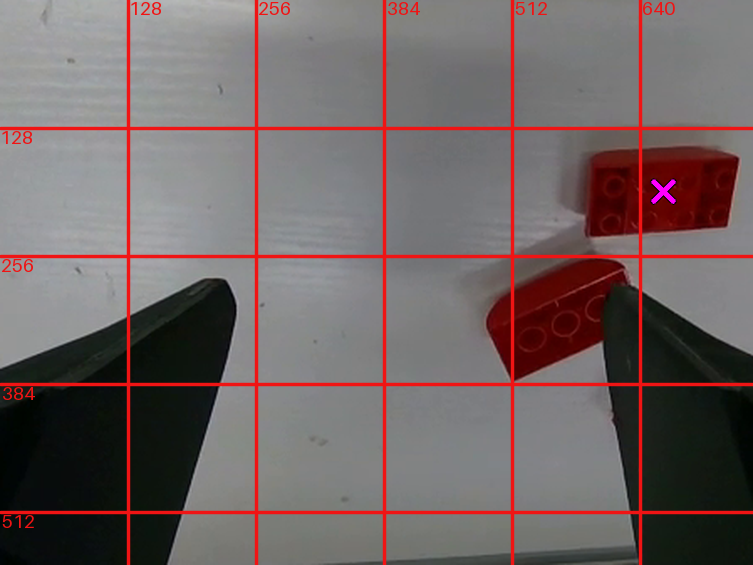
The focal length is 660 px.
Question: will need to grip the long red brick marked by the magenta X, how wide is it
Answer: roughly 0.035 meters

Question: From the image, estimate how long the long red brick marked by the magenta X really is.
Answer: roughly 0.061 meters

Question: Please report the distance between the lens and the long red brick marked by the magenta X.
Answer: roughly 0.269 meters

